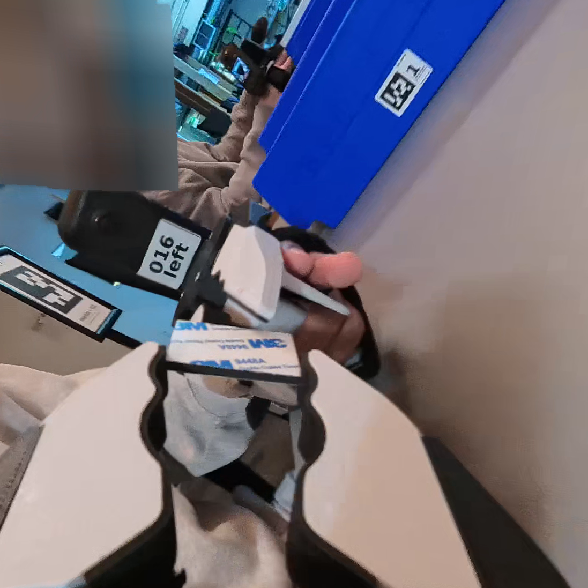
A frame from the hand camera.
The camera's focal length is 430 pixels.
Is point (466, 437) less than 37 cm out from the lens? Yes
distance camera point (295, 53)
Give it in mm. 1001 mm
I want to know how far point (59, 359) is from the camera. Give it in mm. 3865 mm
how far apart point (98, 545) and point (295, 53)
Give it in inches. 42.2 in
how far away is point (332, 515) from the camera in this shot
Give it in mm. 70 mm
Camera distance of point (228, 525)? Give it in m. 0.381 m
